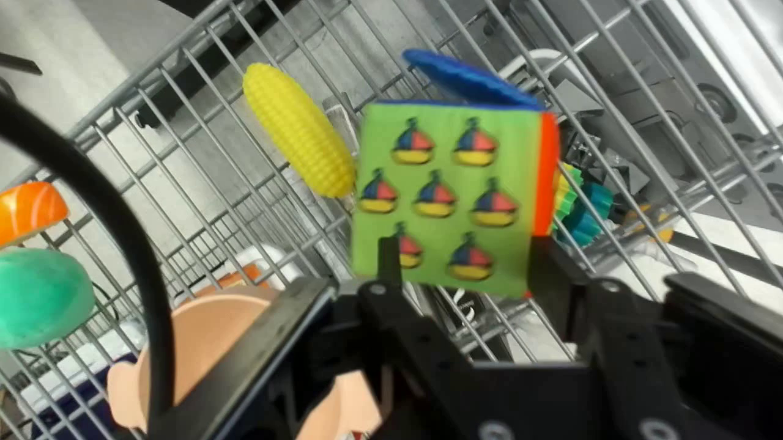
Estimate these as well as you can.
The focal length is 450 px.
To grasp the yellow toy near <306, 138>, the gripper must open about three centimetres.
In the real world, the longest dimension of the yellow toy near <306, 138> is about nine centimetres.
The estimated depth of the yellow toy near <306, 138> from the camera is twenty-six centimetres.
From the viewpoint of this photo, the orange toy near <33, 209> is twenty-eight centimetres away.
